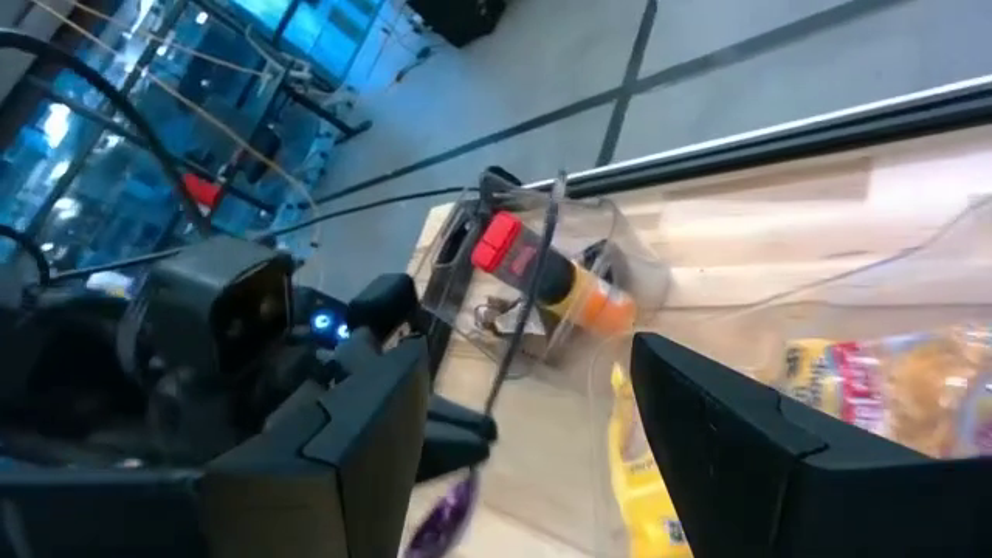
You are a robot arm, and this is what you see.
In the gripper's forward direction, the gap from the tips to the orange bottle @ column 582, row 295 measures 11.3 inches.
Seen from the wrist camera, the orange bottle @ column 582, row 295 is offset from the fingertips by 2.4 inches right.
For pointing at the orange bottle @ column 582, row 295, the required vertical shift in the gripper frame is down.
